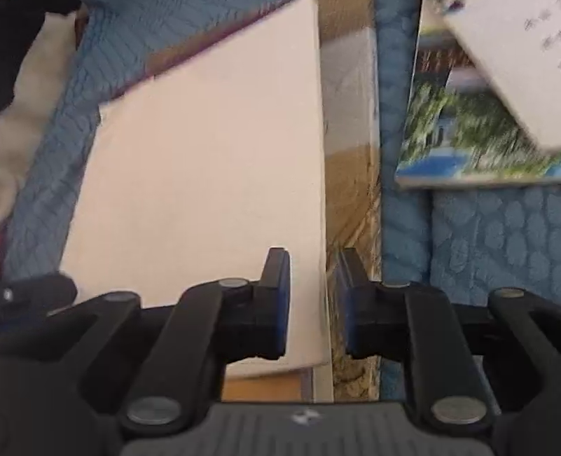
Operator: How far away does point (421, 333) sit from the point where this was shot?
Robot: Around 8.1cm.
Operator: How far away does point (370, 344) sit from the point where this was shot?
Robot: Around 9.7cm.
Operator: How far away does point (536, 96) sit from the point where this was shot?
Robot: Around 20.3cm.
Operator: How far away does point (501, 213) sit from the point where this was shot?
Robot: Around 19.9cm.
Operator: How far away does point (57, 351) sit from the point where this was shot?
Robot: Around 7.9cm.
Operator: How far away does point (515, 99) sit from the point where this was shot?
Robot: Around 20.8cm.
